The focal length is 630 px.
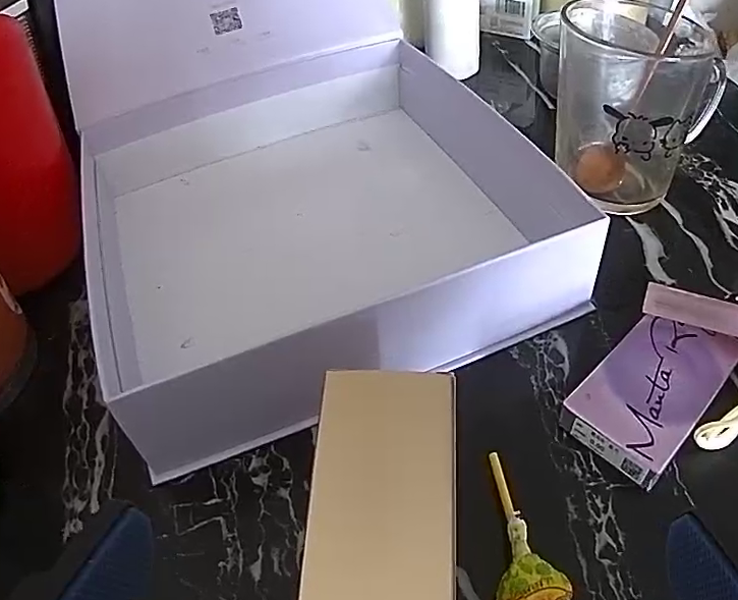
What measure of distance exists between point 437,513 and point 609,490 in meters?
0.10

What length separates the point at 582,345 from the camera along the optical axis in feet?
0.93

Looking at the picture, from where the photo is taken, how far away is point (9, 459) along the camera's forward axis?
261 millimetres

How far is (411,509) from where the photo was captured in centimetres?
17.8

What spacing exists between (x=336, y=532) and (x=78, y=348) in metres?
0.20

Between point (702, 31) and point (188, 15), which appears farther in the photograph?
point (188, 15)

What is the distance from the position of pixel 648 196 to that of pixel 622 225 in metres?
0.02

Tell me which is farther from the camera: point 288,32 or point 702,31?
point 288,32

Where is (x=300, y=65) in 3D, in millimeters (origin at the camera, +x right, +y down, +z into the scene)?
(-45, -152, 385)

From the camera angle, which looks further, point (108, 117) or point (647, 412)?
point (108, 117)

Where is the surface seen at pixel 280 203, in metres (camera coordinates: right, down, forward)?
(-0.053, -0.058, 0.369)

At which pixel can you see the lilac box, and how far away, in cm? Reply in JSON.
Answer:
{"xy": [327, 246], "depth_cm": 34.0}

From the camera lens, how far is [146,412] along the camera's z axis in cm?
22.1

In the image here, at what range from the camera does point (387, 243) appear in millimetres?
337

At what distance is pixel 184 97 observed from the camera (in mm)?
368

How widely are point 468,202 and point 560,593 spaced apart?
231 millimetres

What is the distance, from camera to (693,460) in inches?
9.23

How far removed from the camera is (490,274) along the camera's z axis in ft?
0.81
